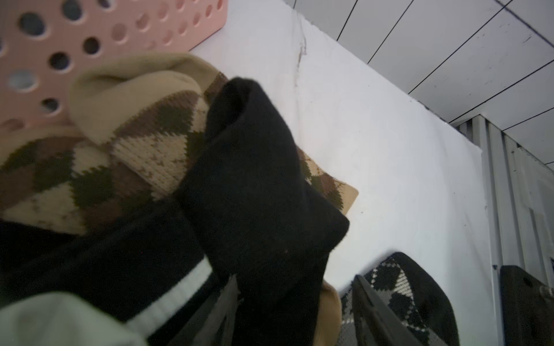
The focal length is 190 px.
1. does the gripper need to shift left to line up with the pink basket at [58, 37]
yes
2. After a 20 mm push forward along its pointing axis, is the end effector still shy of the pink basket?
yes
3. If I want the jaws centered on the pink basket vertically in the wrist view, how far up or down do I go?
up 98 mm
